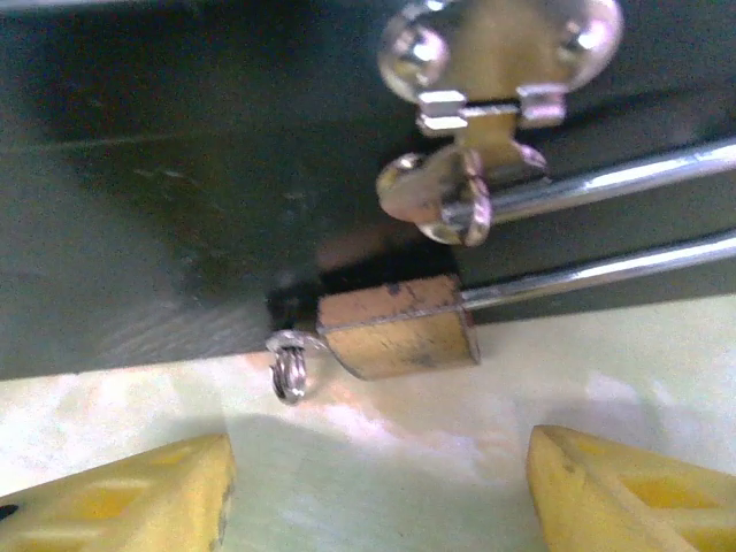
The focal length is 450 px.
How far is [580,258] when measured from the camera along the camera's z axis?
0.087 meters

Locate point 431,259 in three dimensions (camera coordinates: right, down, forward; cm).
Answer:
(1.1, -0.3, 8.2)

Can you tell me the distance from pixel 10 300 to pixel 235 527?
6.1 centimetres

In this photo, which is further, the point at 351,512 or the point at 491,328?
the point at 491,328

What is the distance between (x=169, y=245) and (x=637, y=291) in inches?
4.03

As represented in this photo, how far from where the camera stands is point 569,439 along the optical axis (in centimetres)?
8.2

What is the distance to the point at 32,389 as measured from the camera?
106 mm

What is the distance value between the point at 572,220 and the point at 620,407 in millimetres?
53

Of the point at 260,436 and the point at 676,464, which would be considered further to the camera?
the point at 260,436

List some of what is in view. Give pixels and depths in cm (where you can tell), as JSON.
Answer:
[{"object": "brass padlock", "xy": [397, 331], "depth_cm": 8.4}, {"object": "small silver ring", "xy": [286, 368]}]

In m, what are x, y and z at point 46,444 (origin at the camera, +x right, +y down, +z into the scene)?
(-0.073, 0.038, 0.100)

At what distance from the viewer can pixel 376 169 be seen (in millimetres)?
62

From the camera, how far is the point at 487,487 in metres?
0.094

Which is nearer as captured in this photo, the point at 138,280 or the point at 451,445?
the point at 138,280

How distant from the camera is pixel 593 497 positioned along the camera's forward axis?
6.7 centimetres

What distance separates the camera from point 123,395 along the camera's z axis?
10.5 centimetres

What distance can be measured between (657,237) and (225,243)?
7.8cm

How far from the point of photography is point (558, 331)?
111 mm
